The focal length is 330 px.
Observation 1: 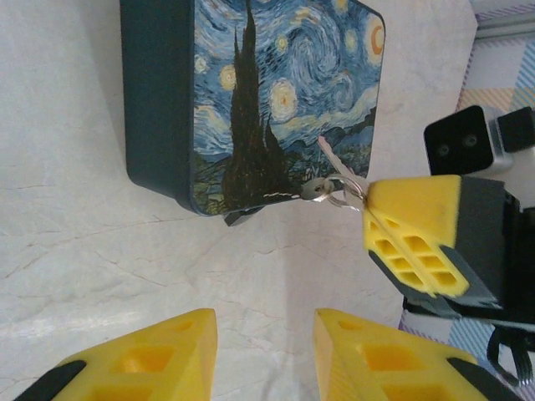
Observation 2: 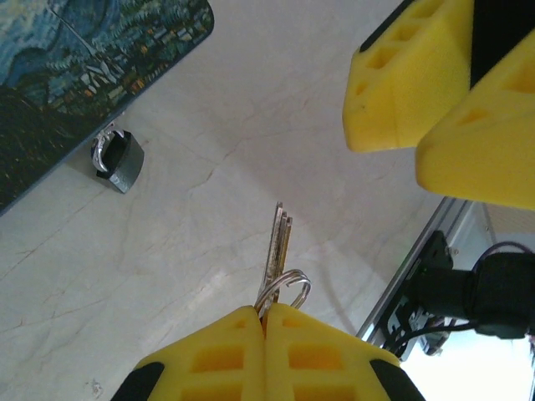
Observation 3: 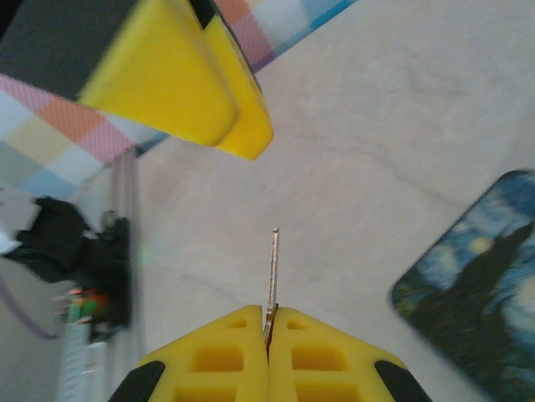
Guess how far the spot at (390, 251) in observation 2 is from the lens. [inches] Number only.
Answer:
16.4
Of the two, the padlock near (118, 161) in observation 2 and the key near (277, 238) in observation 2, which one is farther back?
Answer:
padlock
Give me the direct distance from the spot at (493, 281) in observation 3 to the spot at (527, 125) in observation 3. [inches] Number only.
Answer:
7.9
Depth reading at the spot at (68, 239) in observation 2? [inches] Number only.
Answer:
7.6
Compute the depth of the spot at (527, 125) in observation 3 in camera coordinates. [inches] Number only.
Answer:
12.1
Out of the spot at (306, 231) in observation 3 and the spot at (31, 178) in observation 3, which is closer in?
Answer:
spot at (306, 231) in observation 3
